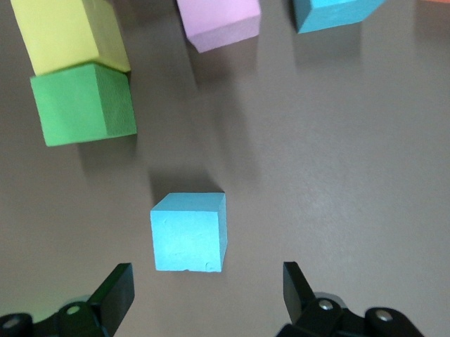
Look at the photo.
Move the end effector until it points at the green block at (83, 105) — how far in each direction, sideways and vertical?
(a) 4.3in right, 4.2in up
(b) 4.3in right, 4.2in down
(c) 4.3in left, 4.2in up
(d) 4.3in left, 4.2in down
c
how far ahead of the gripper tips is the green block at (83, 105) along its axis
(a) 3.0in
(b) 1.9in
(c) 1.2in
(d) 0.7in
a
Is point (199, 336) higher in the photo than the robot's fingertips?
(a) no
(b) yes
a
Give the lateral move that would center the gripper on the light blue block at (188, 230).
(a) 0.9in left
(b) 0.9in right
a
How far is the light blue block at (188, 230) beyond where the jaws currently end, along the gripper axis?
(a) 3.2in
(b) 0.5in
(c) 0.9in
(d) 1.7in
a
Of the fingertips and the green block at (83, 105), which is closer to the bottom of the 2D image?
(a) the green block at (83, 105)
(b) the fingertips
b
